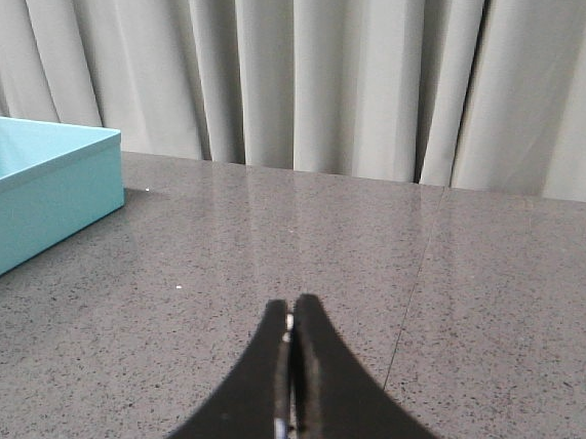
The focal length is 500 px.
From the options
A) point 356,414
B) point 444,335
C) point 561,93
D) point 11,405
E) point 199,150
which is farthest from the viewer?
point 199,150

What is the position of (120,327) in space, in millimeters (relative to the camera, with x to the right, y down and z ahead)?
(-150, 94, 446)

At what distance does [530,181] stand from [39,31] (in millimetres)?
802

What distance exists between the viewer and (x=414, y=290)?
19.09 inches

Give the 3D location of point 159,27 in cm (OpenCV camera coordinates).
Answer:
(-20.4, -29.5, 76.5)

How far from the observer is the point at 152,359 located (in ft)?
1.34

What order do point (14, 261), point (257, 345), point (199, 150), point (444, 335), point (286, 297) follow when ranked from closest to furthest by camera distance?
point (257, 345) < point (444, 335) < point (286, 297) < point (14, 261) < point (199, 150)

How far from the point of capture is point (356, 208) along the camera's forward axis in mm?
654

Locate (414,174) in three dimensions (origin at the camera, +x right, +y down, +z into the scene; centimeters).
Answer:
(17.7, -6.5, 73.7)

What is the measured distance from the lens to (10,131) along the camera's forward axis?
2.340ft

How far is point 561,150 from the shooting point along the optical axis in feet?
2.20

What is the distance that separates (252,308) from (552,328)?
0.26 metres

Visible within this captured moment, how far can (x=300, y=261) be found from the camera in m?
0.54

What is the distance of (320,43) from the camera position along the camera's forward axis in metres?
0.69

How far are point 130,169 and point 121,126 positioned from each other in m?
0.14

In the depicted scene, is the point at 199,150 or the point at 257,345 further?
the point at 199,150

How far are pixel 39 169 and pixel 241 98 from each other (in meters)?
0.37

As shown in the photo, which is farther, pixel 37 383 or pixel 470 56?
pixel 470 56

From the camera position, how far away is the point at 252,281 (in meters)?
0.51

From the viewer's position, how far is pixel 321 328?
9.7cm

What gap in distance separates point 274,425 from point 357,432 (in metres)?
0.01

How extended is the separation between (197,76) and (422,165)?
0.38 m
